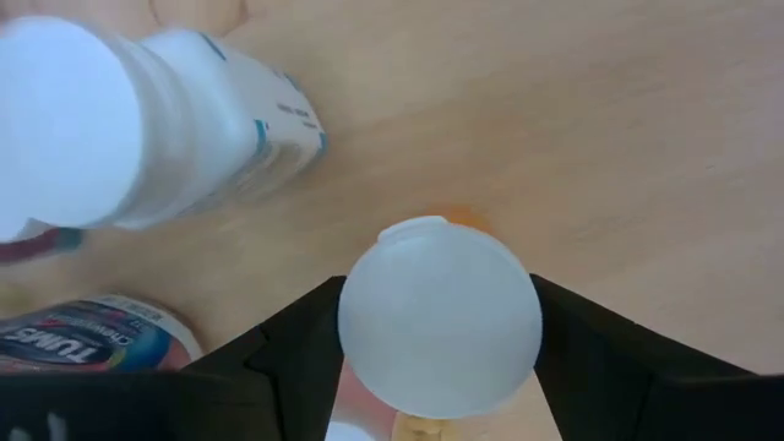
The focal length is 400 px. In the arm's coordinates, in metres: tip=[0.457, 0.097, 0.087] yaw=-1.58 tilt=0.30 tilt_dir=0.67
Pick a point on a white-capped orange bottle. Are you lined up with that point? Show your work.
White-capped orange bottle: pixel (437, 311)
Going straight down, the gripper lands at: (432, 293)
Error right in the image ≈ 0.004 m
Error up in the image ≈ 0.005 m (as if seen from straight overhead; perspective puts the point's pixel below the landing spot)
Image right, in the arm's axes = (cos(yaw), sin(yaw)) = (cos(-1.58), sin(-1.58)) = (-0.009, -1.000)
Image up, in the arm's axes = (-sin(yaw), cos(yaw)) = (1.000, -0.009)
Move = error right × image right + error up × image up = 0.004 × (-0.009, -1.000) + 0.005 × (1.000, -0.009) = (0.005, -0.004) m
Target = tip + move = (0.457, 0.097) + (0.005, -0.004) = (0.462, 0.093) m
Length of the move = √(0.005² + (-0.004)²) = 0.006 m
Lined up (within 0.02 m)? 0.006 < 0.02, so yes
